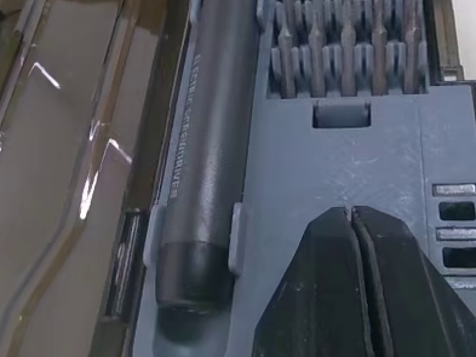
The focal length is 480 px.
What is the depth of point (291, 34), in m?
0.127
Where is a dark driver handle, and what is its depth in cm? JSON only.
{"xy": [207, 124], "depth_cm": 11.0}
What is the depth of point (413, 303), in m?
0.065
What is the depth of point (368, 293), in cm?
6.8
